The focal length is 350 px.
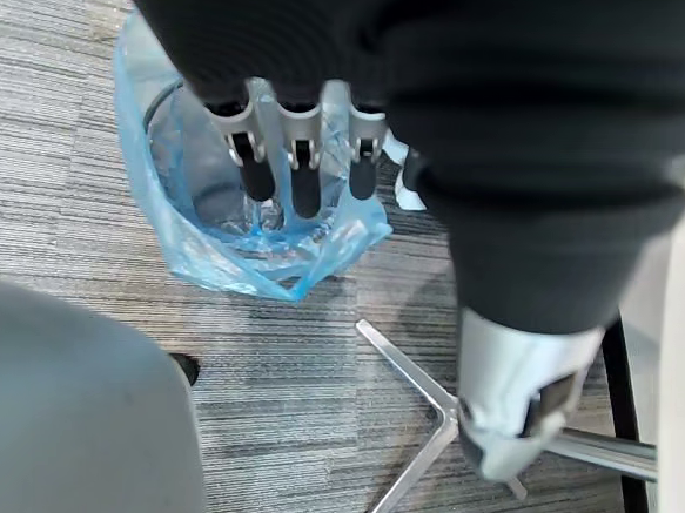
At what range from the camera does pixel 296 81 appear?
73 mm

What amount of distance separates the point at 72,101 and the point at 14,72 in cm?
8.8

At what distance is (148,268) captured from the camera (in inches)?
21.47

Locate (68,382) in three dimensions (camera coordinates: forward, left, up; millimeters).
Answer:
(105, 82, -38)

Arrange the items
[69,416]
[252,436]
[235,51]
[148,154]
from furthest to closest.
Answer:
1. [252,436]
2. [148,154]
3. [69,416]
4. [235,51]

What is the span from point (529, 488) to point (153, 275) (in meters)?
0.772

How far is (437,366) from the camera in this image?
67.2 cm

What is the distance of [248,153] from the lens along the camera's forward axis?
0.495 feet

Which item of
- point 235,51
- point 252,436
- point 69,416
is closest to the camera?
point 235,51

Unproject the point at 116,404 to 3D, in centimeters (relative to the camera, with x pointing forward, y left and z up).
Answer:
(11.8, 7.6, -5.0)

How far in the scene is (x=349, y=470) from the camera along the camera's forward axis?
0.569m

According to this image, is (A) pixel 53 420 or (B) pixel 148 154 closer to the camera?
(A) pixel 53 420

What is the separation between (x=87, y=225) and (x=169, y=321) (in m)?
0.185

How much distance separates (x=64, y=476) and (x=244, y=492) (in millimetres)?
512

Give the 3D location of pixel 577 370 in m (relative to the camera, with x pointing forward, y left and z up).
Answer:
(0.064, -0.043, -0.021)

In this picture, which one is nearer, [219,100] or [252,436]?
[219,100]

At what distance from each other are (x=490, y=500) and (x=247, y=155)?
29.26 inches

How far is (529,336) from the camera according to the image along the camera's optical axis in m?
0.060

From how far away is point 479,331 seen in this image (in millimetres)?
65

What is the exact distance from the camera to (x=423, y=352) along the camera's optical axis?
0.670 meters

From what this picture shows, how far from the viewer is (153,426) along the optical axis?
0.130m

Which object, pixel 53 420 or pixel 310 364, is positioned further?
pixel 310 364

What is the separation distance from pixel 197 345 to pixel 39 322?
461 millimetres
